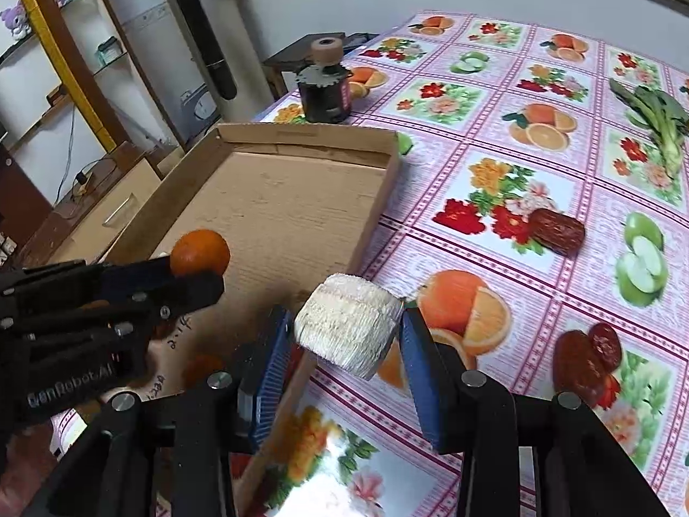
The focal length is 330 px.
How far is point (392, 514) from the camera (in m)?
0.126
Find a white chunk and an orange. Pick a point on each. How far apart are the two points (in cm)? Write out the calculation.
White chunk: pixel (348, 321), depth ≈ 10.6 cm
Orange: pixel (200, 250), depth ≈ 15.9 cm
Difference across the image ≈ 7.7 cm
Depth difference = 15.9 - 10.6 = 5.3 cm
Distance = sqrt(difference across the image^2 + depth difference^2) = sqrt(7.7^2 + 5.3^2) = 9.3 cm
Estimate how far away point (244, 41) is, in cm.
168.6
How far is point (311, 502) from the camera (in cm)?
13.8
